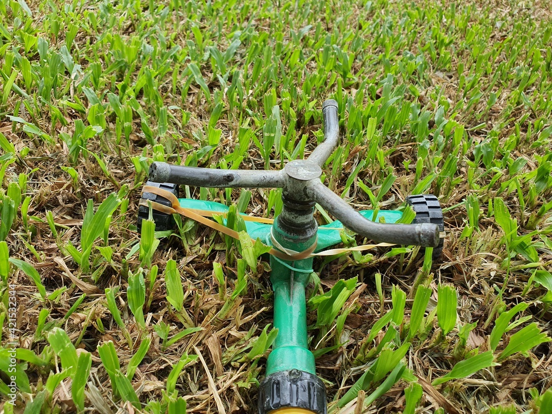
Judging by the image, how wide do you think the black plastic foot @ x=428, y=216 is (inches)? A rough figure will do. 1 inch
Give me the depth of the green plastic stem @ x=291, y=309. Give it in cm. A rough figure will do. 43 centimeters
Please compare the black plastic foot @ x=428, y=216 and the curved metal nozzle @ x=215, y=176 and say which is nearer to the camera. the curved metal nozzle
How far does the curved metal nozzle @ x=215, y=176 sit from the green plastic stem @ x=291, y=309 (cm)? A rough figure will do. 11 centimeters
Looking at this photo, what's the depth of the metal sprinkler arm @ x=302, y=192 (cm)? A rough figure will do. 40 centimeters
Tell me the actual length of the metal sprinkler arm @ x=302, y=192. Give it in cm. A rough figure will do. 18 centimeters
